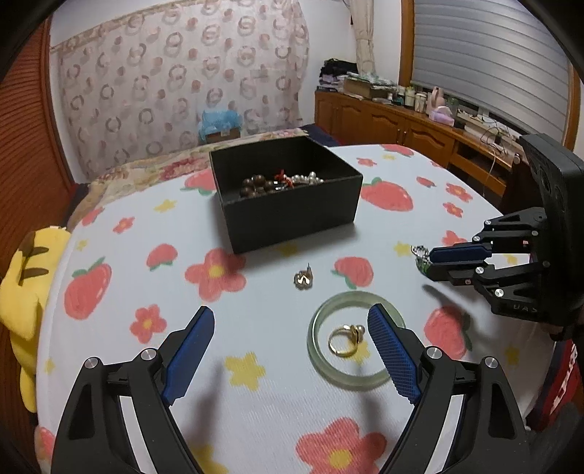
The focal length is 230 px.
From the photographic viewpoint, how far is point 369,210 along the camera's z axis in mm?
248

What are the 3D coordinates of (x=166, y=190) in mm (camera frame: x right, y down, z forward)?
(-185, -86, 289)

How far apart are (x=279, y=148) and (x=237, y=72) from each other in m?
1.924

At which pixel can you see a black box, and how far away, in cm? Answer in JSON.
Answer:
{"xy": [288, 204], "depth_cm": 18.1}

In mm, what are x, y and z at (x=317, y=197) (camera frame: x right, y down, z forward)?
(22, -43, 188)

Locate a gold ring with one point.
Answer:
(345, 339)

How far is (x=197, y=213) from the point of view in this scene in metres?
0.244

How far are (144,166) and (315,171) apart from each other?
4.030 feet

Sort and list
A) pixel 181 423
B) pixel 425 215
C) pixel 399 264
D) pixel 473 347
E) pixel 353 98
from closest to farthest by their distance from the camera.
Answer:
pixel 181 423 < pixel 473 347 < pixel 399 264 < pixel 425 215 < pixel 353 98

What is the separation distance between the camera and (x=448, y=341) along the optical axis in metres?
0.134

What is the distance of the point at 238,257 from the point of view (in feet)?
0.647

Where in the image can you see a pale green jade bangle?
(318, 350)

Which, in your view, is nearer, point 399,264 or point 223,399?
point 223,399

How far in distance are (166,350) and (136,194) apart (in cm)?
31.7

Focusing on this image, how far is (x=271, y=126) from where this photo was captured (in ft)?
6.333

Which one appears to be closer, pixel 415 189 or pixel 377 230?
pixel 377 230

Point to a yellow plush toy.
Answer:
[22, 277]

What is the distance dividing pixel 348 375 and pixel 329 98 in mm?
2240

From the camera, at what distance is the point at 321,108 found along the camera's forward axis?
192.7 cm

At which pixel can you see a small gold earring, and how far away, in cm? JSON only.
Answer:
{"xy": [303, 280], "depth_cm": 17.7}

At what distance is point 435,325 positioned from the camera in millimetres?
145

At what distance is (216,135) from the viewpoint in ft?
5.333

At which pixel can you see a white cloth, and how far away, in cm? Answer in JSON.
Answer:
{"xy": [256, 383], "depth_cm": 12.2}
